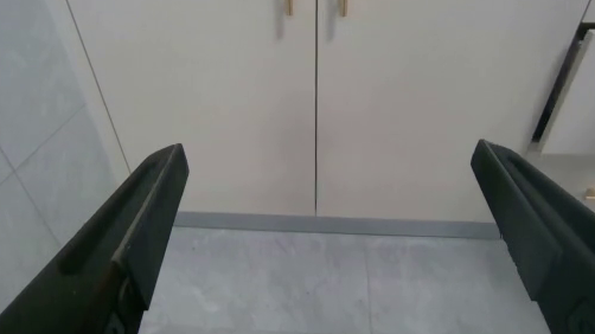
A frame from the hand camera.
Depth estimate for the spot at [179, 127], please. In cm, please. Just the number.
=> 77.4
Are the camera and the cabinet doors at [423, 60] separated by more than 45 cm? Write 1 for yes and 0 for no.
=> 1
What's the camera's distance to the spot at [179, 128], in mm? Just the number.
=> 776
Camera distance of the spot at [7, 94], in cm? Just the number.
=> 57.1
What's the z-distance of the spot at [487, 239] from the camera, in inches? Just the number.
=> 38.2
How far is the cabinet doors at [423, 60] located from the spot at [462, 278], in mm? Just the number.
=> 533
